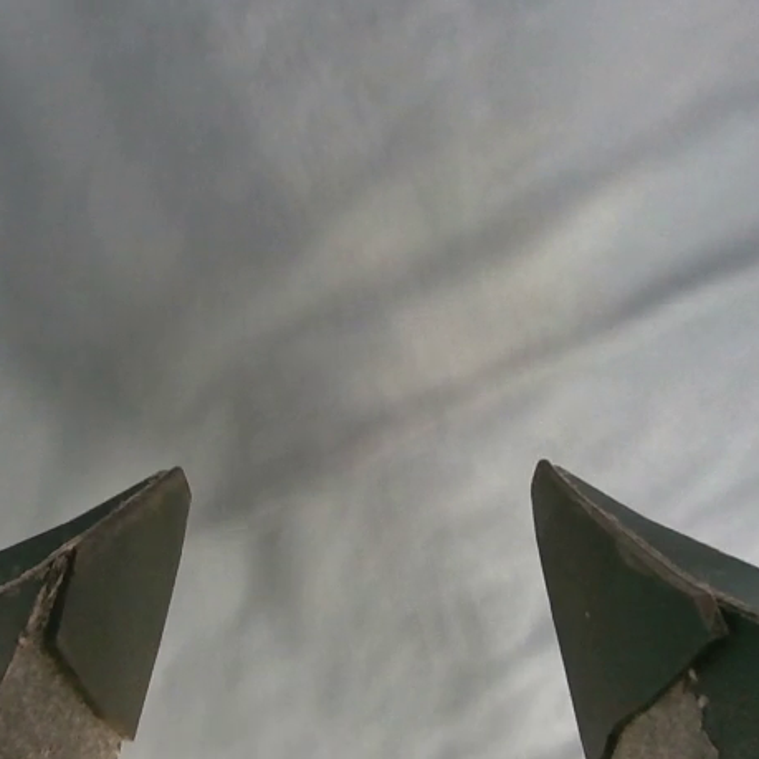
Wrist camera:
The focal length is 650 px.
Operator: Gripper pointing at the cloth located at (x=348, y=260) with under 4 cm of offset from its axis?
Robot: Yes
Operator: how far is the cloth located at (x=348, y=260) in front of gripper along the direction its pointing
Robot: 5.6 cm
